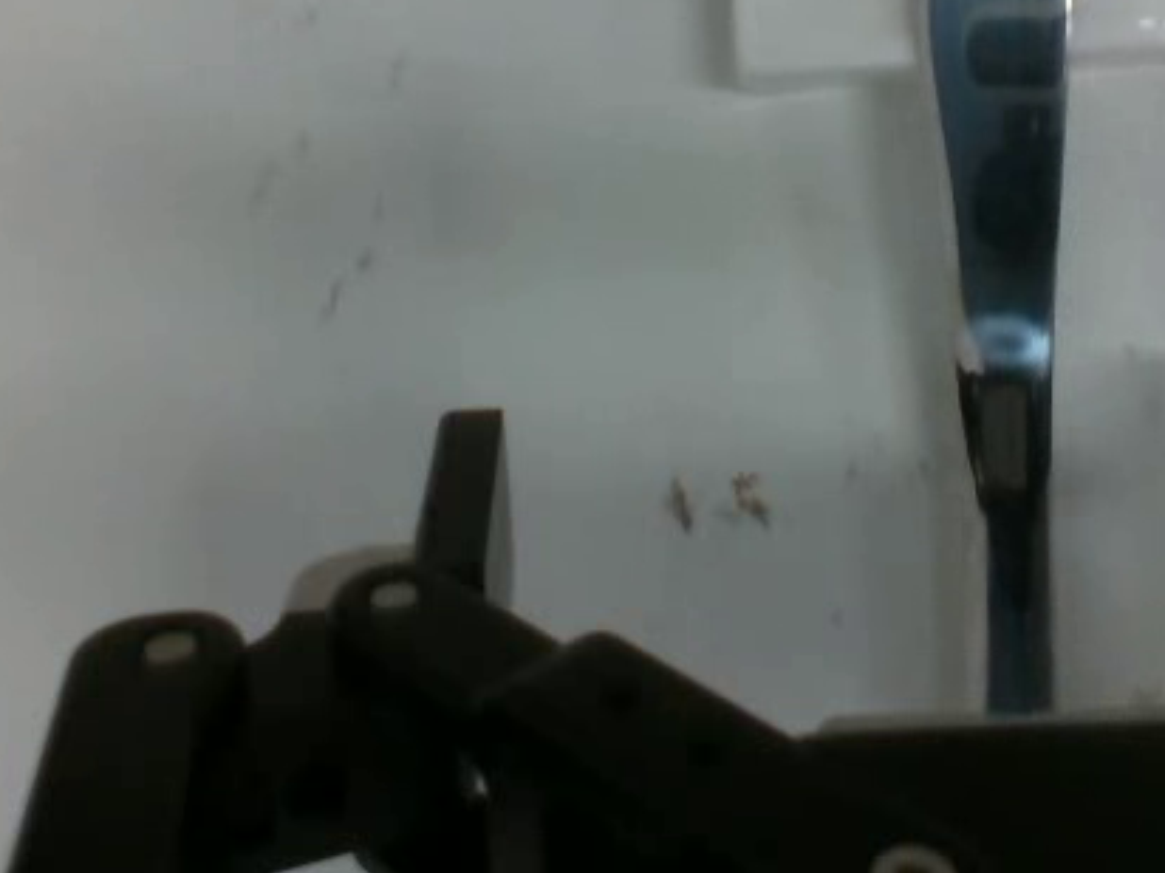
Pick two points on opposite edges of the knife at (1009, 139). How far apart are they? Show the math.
Physical size ≈ 1.4 cm
Edges: (943, 139), (1064, 139)
Size in the image = 1064 - 943 = 121 px
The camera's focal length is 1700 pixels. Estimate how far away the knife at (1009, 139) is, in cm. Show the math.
Depth = focal length × physical size / size in the image = 1700 × 1.4 / 121 = 19.7 cm
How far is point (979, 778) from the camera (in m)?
0.11
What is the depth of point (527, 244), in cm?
23.7
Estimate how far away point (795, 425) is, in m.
0.23
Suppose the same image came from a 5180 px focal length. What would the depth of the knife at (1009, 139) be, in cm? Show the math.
Depth = focal length × physical size / size in the image = 5180 × 1.4 / 121 = 59.9 cm
